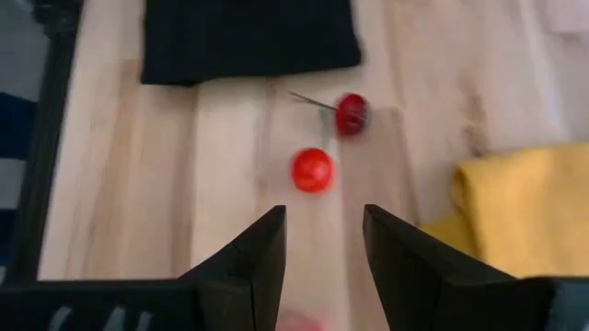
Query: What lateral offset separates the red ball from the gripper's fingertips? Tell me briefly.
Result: 4 millimeters to the left, approximately.
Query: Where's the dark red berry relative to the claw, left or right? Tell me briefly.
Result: Right, that's it.
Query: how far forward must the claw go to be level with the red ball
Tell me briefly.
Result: 56 millimeters or so.
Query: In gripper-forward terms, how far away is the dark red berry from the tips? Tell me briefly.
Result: Looks like 70 millimeters.
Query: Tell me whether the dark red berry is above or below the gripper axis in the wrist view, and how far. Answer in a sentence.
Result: Nudge it 25 millimeters up.
